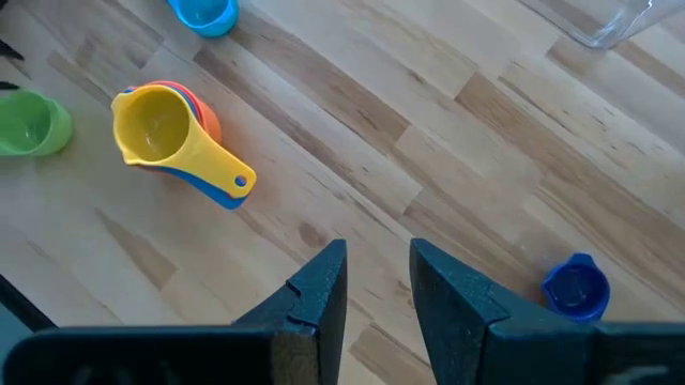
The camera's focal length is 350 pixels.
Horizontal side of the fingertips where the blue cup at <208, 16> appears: left
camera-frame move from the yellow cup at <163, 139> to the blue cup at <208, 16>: 31 mm right, 138 mm up and 32 mm forward
